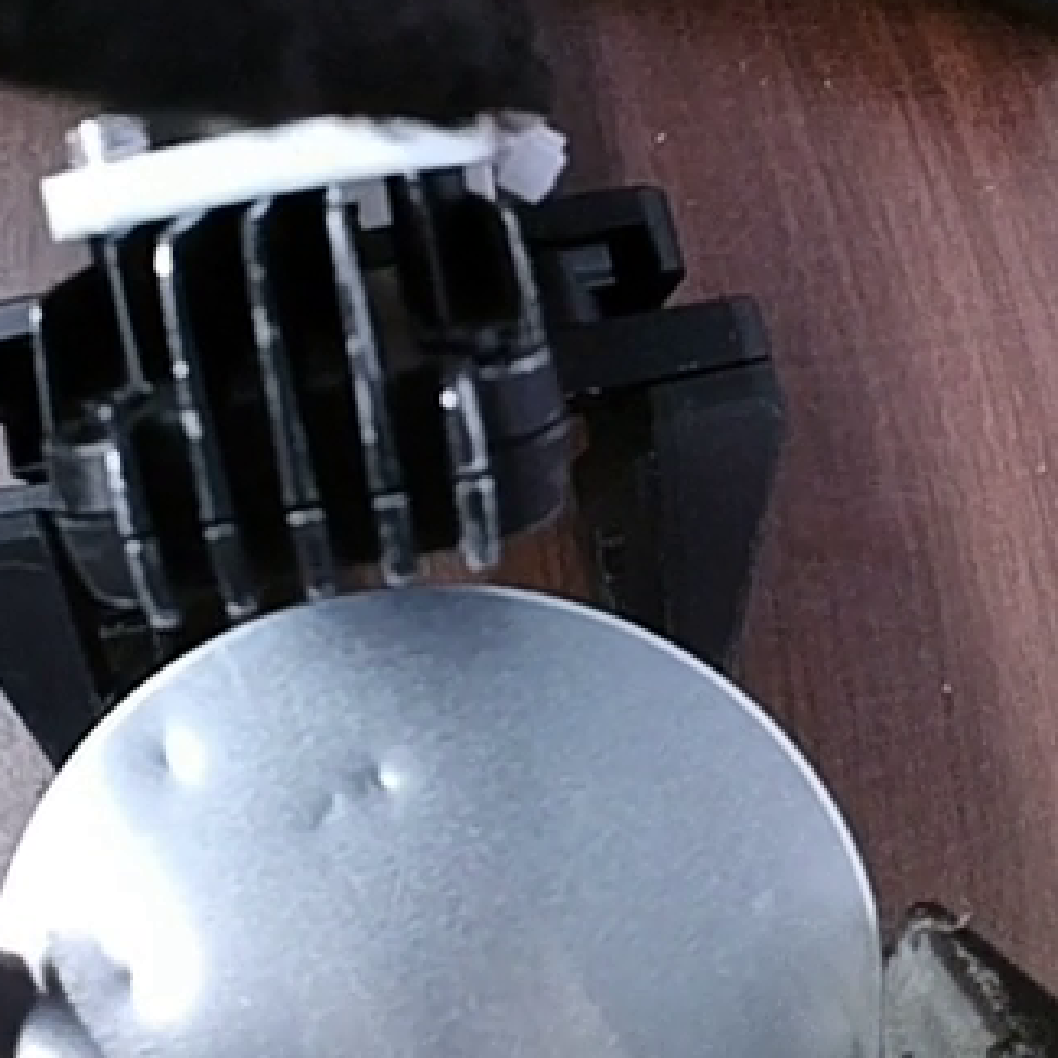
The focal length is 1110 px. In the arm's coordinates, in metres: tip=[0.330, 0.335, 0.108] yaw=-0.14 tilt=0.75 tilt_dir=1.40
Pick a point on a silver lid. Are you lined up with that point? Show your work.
Silver lid: pixel (434, 887)
Spot straight below the gripper: (434, 990)
Error right in the image: about -0.001 m
Error up in the image: about 0.011 m
Image right, in the arm's axes = (cos(yaw), sin(yaw)) = (cos(-0.14), sin(-0.14)) = (0.990, -0.140)
Image up, in the arm's axes = (-sin(yaw), cos(yaw)) = (0.140, 0.990)
Move = error right * image right + error up * image up = -0.001 * (0.990, -0.140) + 0.011 * (0.140, 0.990) = (0.001, 0.011) m
New position = tip + move = (0.330, 0.335) + (0.001, 0.011) = (0.331, 0.346) m
Distance to move = sqrt(0.001^2 + 0.011^2) = 0.011 m
Lined up (within 0.02 m)? 0.011 < 0.02, so yes
